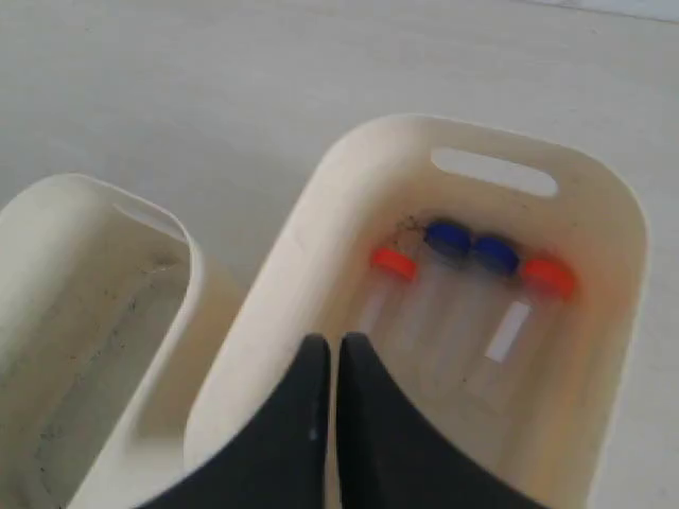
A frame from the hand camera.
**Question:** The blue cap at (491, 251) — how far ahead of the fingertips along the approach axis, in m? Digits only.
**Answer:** 0.253

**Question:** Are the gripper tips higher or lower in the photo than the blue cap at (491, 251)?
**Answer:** lower

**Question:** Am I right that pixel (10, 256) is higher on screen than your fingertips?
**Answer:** yes

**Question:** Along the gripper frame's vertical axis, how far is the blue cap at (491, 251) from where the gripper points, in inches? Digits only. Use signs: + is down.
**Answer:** 3.0

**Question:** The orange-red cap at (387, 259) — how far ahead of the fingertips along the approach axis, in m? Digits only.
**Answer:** 0.271

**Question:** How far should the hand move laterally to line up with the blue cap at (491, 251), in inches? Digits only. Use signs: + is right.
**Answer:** 4.6

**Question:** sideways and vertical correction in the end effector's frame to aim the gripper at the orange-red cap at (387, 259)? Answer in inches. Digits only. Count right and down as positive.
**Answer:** [1.7, 3.5]

